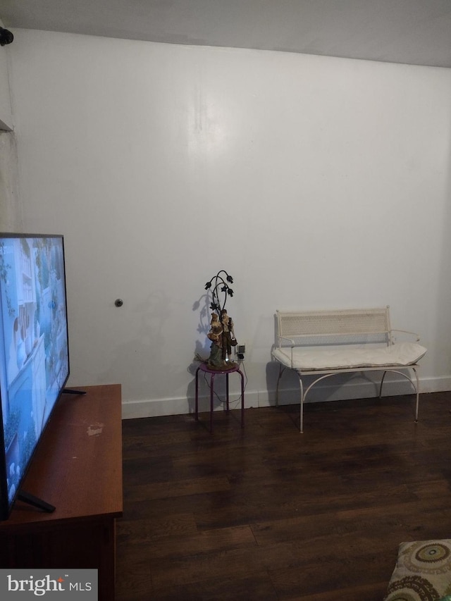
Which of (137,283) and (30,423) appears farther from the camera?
(137,283)

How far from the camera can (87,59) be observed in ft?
9.55

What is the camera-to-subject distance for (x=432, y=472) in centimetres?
260

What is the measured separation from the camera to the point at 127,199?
311 cm

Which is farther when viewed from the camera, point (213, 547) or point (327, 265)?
point (327, 265)

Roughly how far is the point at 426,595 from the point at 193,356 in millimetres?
2252

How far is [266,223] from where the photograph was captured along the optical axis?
337 cm

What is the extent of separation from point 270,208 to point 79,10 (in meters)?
1.74

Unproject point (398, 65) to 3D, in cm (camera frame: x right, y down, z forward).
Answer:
(135, -183, 344)

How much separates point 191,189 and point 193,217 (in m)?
0.20

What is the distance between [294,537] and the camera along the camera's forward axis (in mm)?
2041

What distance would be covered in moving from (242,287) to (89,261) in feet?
3.75

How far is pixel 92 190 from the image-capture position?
3.04 metres

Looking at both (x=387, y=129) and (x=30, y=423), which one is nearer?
(x=30, y=423)

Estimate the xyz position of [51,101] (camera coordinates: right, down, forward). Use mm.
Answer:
(-1139, -1303, 2895)

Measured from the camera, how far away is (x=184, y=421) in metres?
3.25

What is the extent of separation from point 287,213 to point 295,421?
1572 mm

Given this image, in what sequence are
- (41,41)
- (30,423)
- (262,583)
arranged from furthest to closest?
(41,41)
(262,583)
(30,423)

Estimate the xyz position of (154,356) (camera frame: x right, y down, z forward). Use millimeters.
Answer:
(-529, 421, 3299)

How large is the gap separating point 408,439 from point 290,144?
2283mm

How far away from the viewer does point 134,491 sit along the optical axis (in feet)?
7.82

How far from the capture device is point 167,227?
3205 mm

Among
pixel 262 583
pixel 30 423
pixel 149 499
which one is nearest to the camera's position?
pixel 30 423
